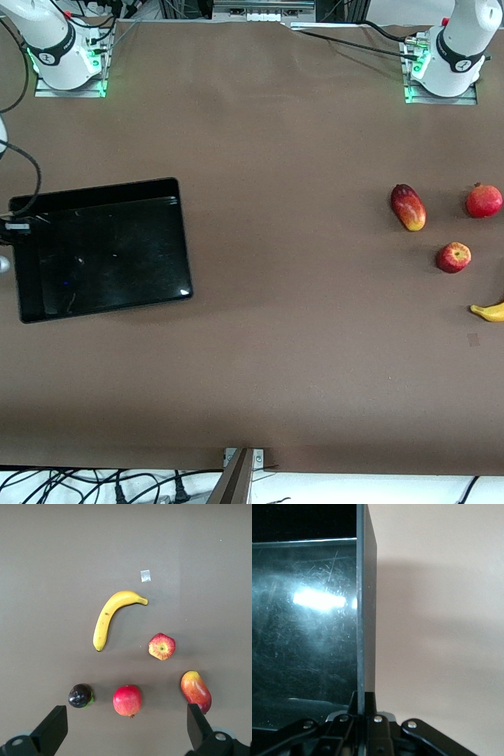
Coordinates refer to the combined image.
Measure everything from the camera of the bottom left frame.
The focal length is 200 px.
The real-world width of the small dark fruit near (80, 696) is close to 0.067 m.
The real-world distance between the red-yellow mango near (196, 691) and the red apple near (161, 646) is approximately 0.150 m.
In this image, the depth of the yellow banana near (110, 617) is roughly 0.526 m.
Edge to edge, the round pomegranate near (127, 700) spans 0.076 m.
The width of the red apple near (161, 646) is 0.065 m.
Side to side, the width of the red-yellow mango near (196, 691) is about 0.060 m.
